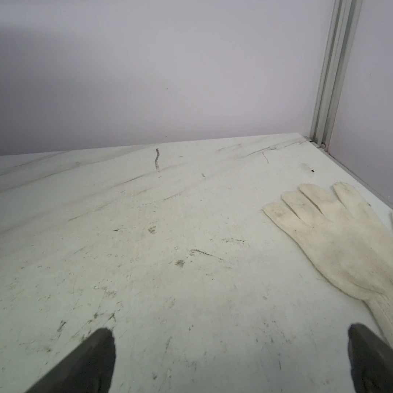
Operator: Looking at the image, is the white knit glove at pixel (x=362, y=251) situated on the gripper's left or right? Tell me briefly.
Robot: My answer: right.
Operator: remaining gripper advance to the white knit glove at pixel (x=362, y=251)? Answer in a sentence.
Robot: I'd say 13 cm.
